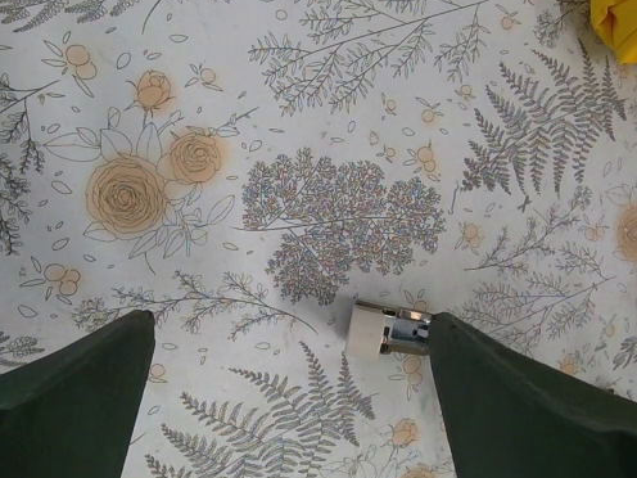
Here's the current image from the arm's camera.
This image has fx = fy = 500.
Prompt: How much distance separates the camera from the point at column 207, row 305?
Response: That's 10.6 inches.

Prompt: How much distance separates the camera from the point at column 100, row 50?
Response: That's 9.7 inches.

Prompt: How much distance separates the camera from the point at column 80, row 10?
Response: That's 9.6 inches.

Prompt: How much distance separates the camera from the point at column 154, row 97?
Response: That's 10.1 inches.

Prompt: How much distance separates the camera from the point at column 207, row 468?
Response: That's 10.7 inches.

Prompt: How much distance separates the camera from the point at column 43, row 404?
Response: That's 3.3 inches.

